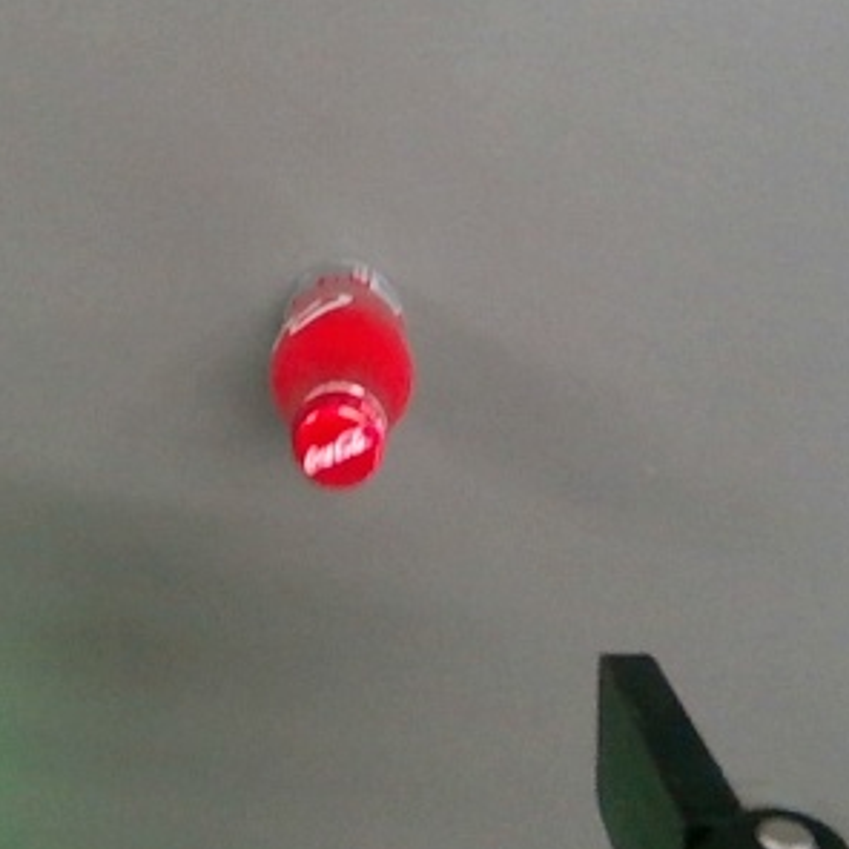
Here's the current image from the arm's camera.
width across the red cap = 1.1 in
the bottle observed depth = 14.1 in
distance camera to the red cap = 13.1 in
